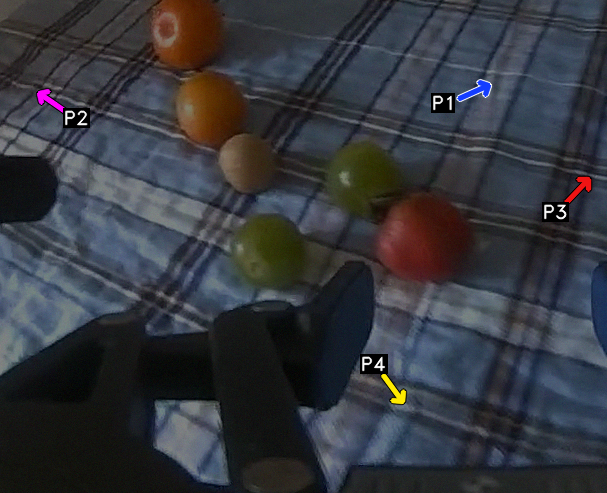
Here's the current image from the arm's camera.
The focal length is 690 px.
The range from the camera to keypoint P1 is 297 mm.
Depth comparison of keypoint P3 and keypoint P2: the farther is keypoint P2.
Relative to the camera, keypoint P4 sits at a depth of 209 mm.
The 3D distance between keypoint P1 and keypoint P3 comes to 72 mm.
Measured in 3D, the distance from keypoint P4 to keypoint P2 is 263 mm.
